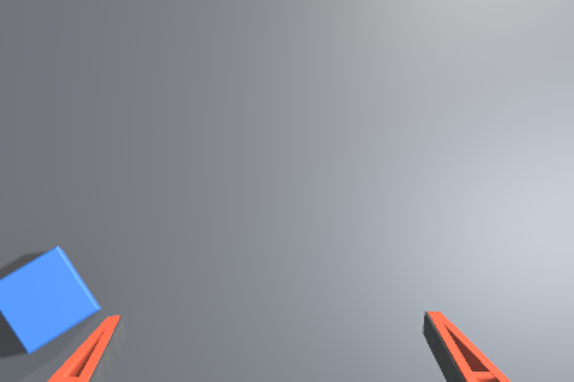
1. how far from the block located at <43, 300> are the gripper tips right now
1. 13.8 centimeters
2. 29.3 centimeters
1
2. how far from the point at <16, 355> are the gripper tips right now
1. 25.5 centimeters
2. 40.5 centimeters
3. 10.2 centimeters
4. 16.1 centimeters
4
